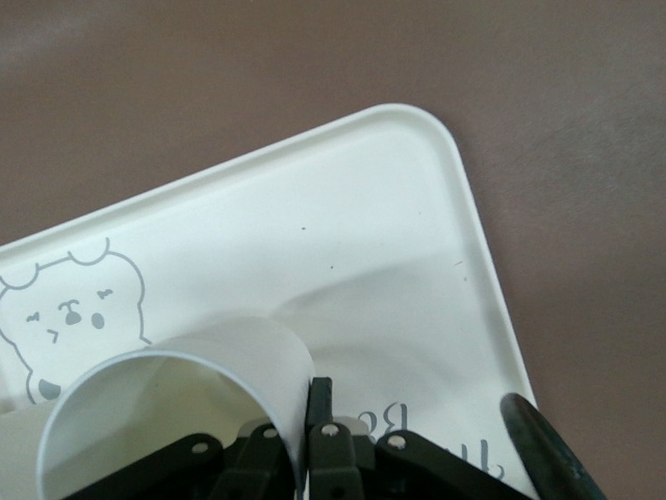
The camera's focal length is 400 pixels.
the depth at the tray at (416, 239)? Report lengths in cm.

20.7 centimetres

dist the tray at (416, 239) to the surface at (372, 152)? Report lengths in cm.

5.0 centimetres

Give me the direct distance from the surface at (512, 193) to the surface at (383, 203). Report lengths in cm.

6.4 centimetres

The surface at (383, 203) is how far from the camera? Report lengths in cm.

20.9 centimetres

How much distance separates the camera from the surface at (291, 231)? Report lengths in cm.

21.7 centimetres

